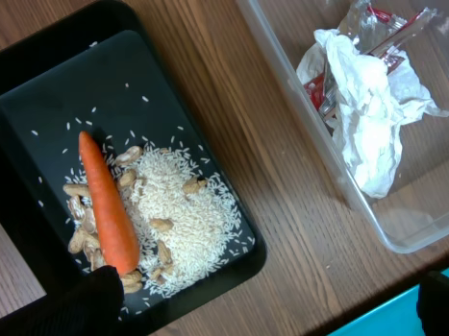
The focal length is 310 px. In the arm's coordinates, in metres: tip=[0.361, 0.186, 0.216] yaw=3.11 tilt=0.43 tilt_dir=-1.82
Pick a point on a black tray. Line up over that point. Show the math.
Black tray: pixel (36, 86)
Where the gripper would land: (248, 198)
Gap right in the image ≈ -0.201 m
Gap up in the image ≈ 0.105 m
Image right, in the arm's axes = (cos(yaw), sin(yaw)) = (cos(3.11), sin(3.11)) = (-1.000, 0.032)
Image up, in the arm's axes = (-sin(yaw), cos(yaw)) = (-0.032, -1.000)
Move = gap right × image right + gap up × image up = -0.201 × (-1.000, 0.032) + 0.105 × (-0.032, -1.000) = (0.198, -0.111) m
Target = tip + move = (0.361, 0.186) + (0.198, -0.111) = (0.559, 0.075) m
Length of the move = √(0.198² + (-0.111)²) = 0.227 m
Lined up before the move (within 0.02 m)? 0.227 ≥ 0.02, so no
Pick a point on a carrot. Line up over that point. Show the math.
Carrot: pixel (119, 245)
Where the gripper would land: (248, 198)
Gap right in the image ≈ -0.117 m
Gap up in the image ≈ -0.041 m
Image right, in the arm's axes = (cos(yaw), sin(yaw)) = (cos(3.11), sin(3.11)) = (-1.000, 0.032)
Image up, in the arm's axes = (-sin(yaw), cos(yaw)) = (-0.032, -1.000)
Move = gap right × image right + gap up × image up = -0.117 × (-1.000, 0.032) + (-0.041) × (-0.032, -1.000) = (0.118, 0.037) m
Target = tip + move = (0.361, 0.186) + (0.118, 0.037) = (0.479, 0.223) m
Length of the move = √(0.118² + 0.037²) = 0.124 m
Lined up before the move (within 0.02 m)? 0.124 ≥ 0.02, so no
